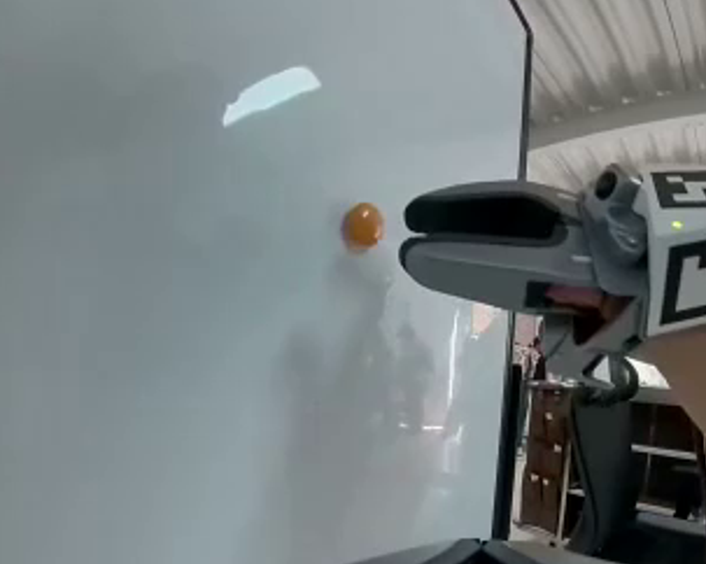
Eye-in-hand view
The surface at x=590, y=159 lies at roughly 251 cm from the camera.
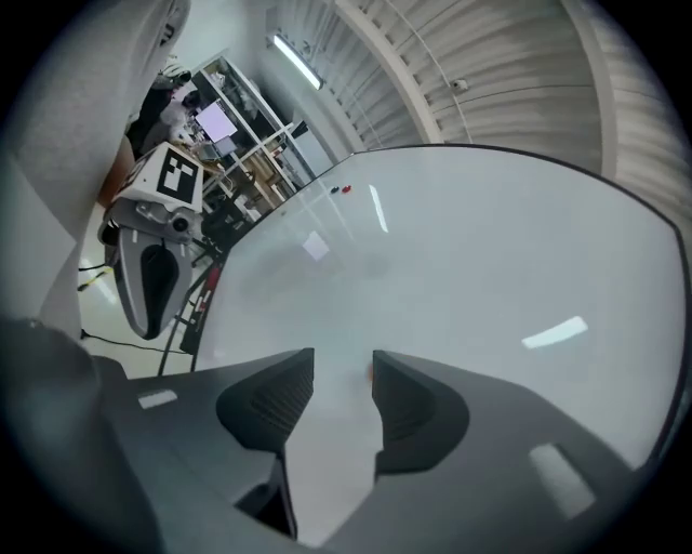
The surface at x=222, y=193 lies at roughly 197 cm from the camera.
